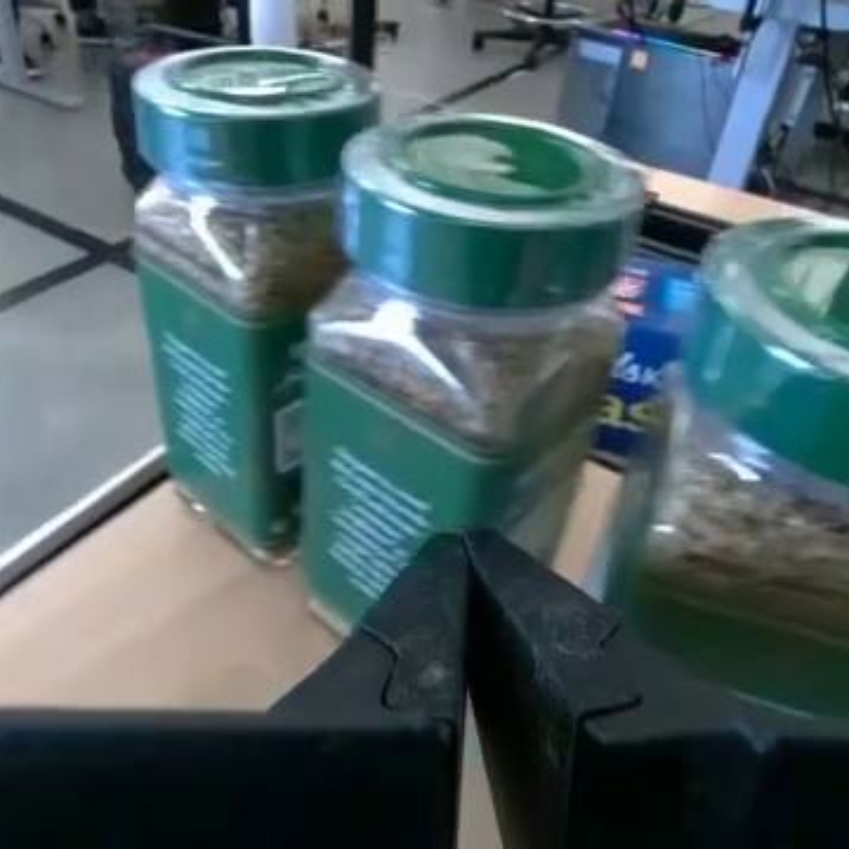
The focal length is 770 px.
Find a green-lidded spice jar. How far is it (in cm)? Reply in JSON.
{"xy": [465, 326], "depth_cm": 11.1}
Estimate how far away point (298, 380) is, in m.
0.154
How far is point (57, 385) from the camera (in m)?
1.633
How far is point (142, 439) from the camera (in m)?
1.502
